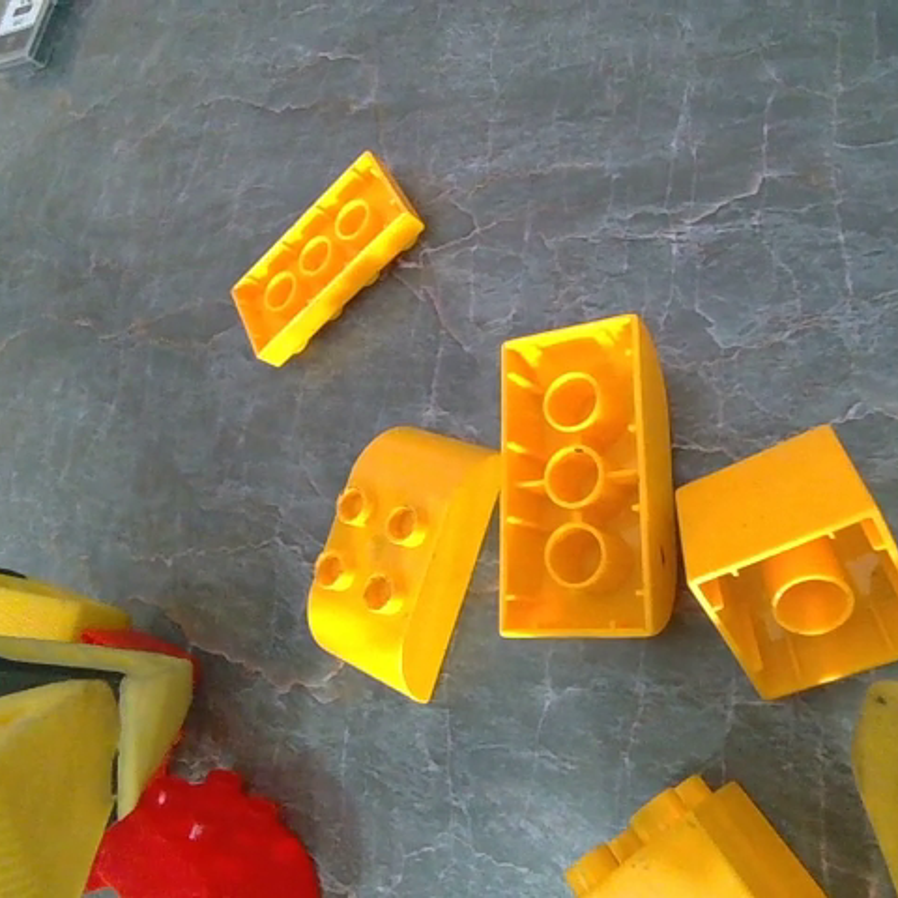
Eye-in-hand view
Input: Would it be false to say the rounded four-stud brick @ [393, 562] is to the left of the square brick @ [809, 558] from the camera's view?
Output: no
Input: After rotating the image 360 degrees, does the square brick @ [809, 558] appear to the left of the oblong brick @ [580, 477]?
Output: no
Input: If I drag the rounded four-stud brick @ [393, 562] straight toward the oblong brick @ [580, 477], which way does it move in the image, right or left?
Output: right
